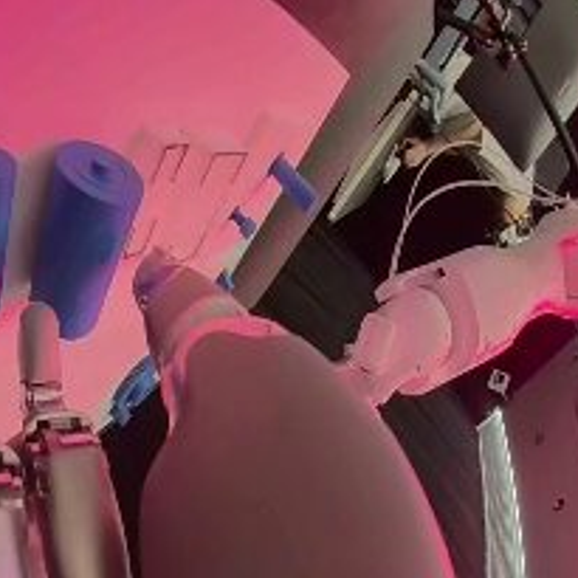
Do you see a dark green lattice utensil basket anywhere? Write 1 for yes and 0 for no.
0
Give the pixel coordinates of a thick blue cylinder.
(83, 232)
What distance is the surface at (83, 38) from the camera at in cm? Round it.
about 10 centimeters
